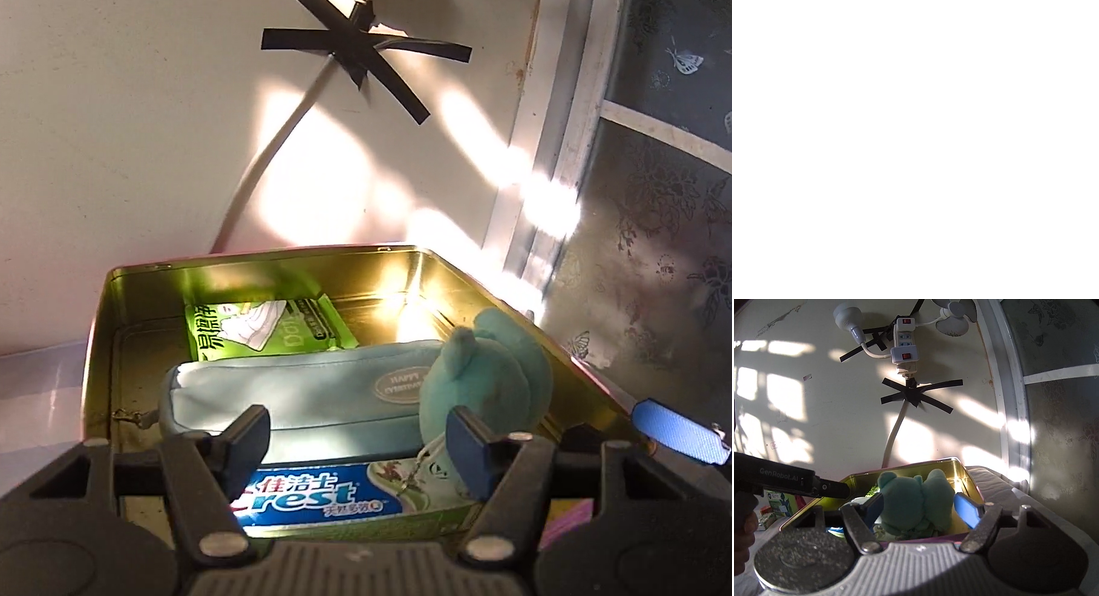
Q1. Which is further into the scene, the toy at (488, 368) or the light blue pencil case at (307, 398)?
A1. The light blue pencil case.

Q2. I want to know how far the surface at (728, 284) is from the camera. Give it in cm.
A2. Approximately 38 cm.

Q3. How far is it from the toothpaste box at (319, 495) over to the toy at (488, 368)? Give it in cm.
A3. Approximately 11 cm.

